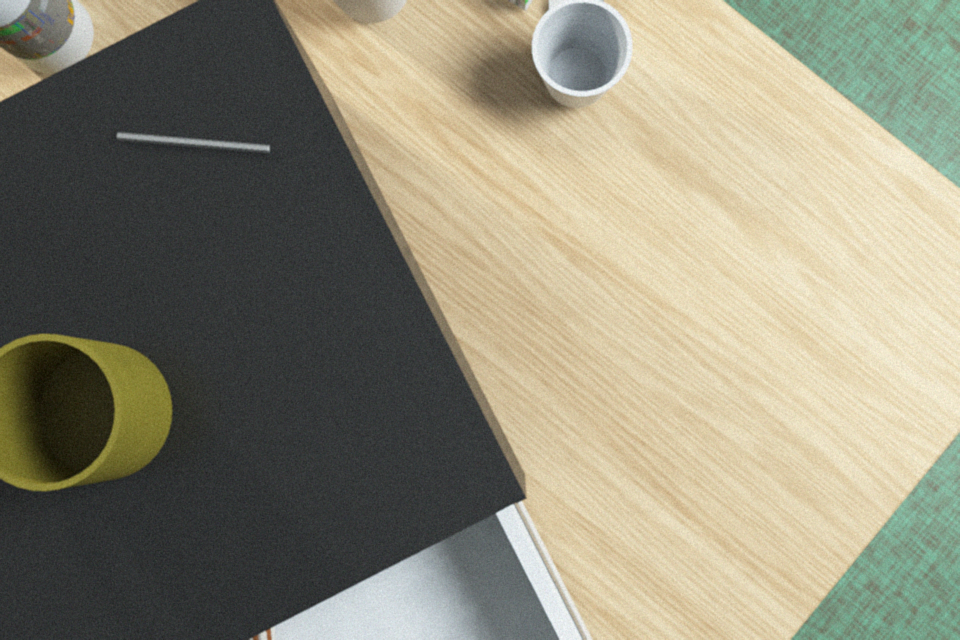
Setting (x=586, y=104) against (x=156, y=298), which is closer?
(x=156, y=298)

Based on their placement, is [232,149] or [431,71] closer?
[232,149]

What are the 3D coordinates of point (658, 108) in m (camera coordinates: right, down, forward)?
(0.128, -0.152, 0.936)

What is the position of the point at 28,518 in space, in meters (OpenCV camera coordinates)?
(-0.235, 0.103, 0.676)

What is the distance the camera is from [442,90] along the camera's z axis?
37.09 inches

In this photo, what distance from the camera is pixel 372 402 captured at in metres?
0.675

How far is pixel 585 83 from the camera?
93.5 centimetres

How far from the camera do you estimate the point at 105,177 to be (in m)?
0.687

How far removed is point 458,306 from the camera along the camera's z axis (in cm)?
93.1

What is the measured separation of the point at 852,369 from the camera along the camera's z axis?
919 mm

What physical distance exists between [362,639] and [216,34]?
1.137 feet

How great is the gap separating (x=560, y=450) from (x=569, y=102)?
0.803ft

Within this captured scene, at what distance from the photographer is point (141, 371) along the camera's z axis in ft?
2.114

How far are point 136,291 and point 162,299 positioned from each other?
1.4 cm

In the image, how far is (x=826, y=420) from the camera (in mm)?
917

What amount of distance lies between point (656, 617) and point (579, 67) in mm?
394

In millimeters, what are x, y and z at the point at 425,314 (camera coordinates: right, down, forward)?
(-28, -3, 677)

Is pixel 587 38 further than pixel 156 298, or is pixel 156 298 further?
pixel 587 38

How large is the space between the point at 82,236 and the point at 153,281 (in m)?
0.045

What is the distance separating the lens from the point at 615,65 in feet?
2.953

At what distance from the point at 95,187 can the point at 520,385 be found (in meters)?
0.353
